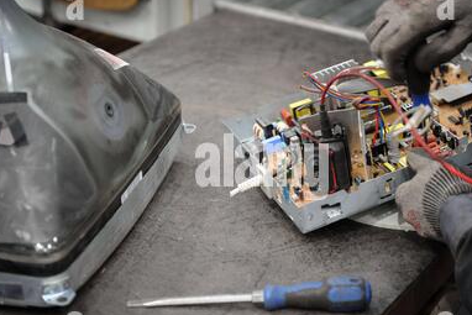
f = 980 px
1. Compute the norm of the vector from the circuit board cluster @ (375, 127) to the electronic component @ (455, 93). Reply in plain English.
The Euclidean distance from the circuit board cluster @ (375, 127) to the electronic component @ (455, 93) measures 5.2 in.
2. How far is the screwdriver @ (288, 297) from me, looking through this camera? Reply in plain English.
The z-distance from the camera to the screwdriver @ (288, 297) is 40.9 in.
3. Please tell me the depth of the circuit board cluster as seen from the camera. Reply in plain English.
The z-distance from the camera to the circuit board cluster is 46.3 in.
